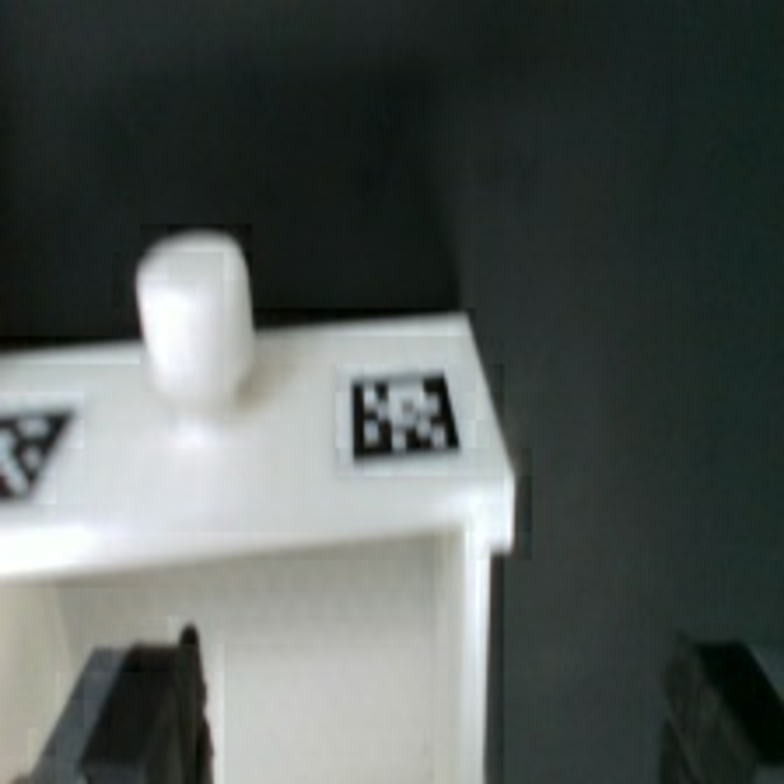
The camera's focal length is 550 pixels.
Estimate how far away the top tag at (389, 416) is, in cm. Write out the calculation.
Physical size ≈ 1.8 cm
Edges: (355, 419), (449, 411)
Size in the image = √((449 − 355)² + (419 − 411)²) = 94 px
Distance = focal length × physical size / size in the image = 550 × 1.8 / 94 = 10.5 cm
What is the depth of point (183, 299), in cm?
9.2
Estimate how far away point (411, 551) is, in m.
0.147
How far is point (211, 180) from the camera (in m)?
0.119
